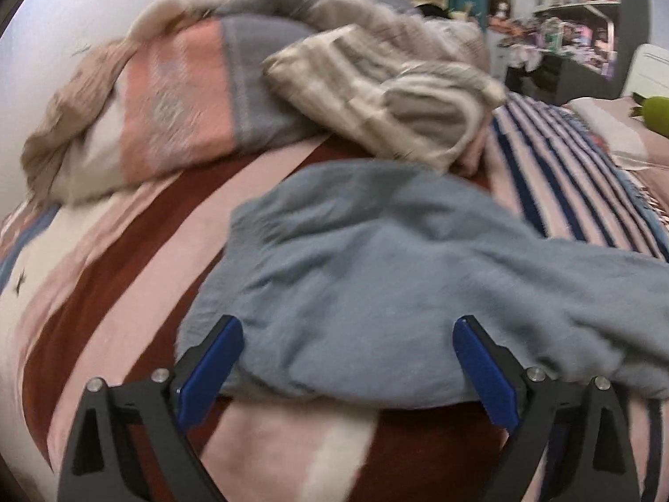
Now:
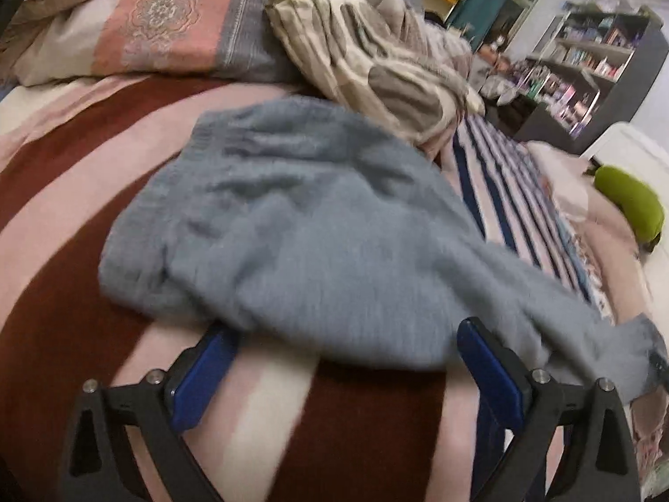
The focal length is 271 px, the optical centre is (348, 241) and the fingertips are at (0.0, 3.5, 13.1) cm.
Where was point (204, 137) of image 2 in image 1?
[240, 232]
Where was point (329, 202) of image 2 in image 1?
[367, 263]
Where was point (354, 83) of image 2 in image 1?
[371, 119]
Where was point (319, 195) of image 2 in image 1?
[356, 258]
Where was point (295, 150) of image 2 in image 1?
[326, 219]
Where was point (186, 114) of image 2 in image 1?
[224, 204]
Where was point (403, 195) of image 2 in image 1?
[443, 229]
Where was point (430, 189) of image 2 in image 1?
[471, 213]
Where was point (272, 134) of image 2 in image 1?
[302, 209]
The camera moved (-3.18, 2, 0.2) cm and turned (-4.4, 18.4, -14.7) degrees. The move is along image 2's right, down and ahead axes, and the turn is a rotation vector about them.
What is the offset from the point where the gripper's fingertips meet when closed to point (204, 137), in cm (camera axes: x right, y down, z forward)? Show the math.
Same point in image 1: (240, 232)
Lens distortion: too large to triangulate
Depth ≈ 13.7 cm
Right of the camera ≈ -8.6 cm
Down from the camera ≈ -6.2 cm
Offset = (right, down, depth) - fingertips = (-8.6, -6.2, 13.7) - (0.0, 3.5, 13.1) = (-8.6, -9.7, 0.6) cm
If I closed now, would that point be between the fingertips? no
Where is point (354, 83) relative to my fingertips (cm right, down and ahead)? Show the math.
Same point in image 1: (371, 119)
Lens distortion: too large to triangulate
Depth ≈ 27.5 cm
Right of the camera ≈ 0.7 cm
Down from the camera ≈ -18.3 cm
Offset = (right, down, depth) - fingertips = (0.7, -18.3, 27.5) - (0.0, 3.5, 13.1) = (0.7, -21.8, 14.4) cm
If I closed now, would that point be between the fingertips? no
